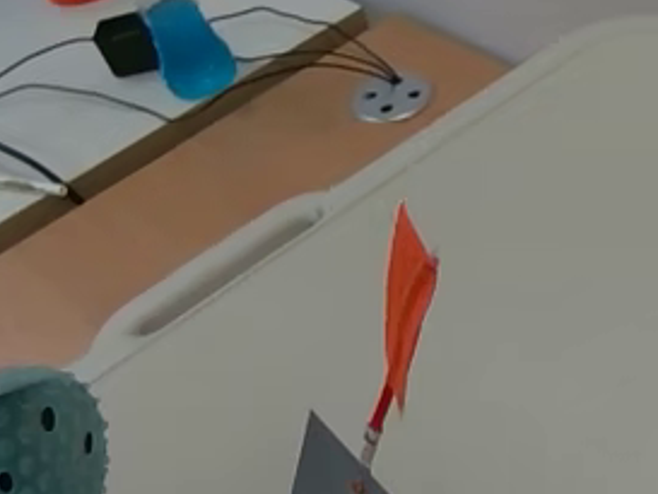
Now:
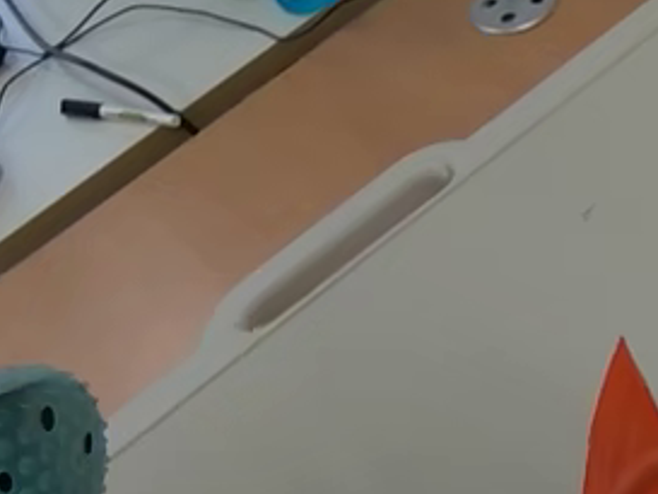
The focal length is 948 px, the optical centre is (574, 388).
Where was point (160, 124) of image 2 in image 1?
[47, 192]
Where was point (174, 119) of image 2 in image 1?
[61, 189]
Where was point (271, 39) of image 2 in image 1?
[160, 120]
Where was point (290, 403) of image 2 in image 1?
[167, 399]
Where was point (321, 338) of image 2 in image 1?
[198, 346]
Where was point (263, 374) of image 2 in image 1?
[144, 376]
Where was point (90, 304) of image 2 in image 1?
out of view
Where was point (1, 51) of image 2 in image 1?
out of view
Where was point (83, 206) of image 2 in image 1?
out of view
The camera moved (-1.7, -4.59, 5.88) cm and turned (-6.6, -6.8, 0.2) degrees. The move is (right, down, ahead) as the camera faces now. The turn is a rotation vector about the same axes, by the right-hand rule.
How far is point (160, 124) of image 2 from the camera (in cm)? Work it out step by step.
Match in image 1: (47, 192)
Lens distortion: too large to triangulate
Depth ≈ 81.3 cm
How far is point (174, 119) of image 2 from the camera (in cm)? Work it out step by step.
Match in image 1: (61, 189)
Lens distortion: too large to triangulate
Depth ≈ 81.3 cm
